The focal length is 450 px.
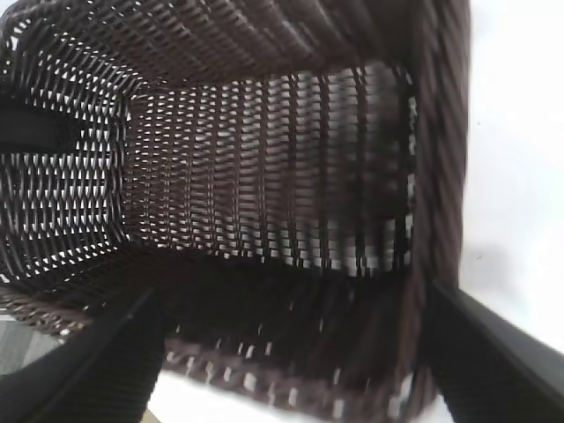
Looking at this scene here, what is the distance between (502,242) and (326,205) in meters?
0.114

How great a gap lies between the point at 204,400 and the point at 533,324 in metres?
0.256

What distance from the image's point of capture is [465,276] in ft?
0.961

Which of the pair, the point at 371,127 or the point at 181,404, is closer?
the point at 371,127

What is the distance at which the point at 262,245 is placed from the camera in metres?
0.309

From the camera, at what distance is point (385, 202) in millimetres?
273

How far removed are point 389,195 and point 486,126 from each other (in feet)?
0.322

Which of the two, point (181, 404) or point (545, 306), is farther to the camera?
point (181, 404)

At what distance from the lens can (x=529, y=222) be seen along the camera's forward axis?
283 millimetres

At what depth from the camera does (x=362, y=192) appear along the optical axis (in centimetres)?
27.8

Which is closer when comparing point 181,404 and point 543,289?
point 543,289

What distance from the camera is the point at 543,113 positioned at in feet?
0.972

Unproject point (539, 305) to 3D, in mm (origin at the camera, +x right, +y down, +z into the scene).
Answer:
(149, 61, 267)

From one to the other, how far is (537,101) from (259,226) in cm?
20.1

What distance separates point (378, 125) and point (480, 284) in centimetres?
11.9

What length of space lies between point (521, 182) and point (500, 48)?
102mm

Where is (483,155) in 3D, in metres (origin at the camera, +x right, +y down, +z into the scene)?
(0.135, -0.031, 0.309)

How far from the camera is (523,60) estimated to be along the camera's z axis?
312 mm

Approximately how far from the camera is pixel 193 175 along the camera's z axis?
35.1cm

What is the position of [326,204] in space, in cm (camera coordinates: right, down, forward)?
(2.6, 0.2, 28.5)

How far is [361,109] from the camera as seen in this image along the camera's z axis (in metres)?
0.283
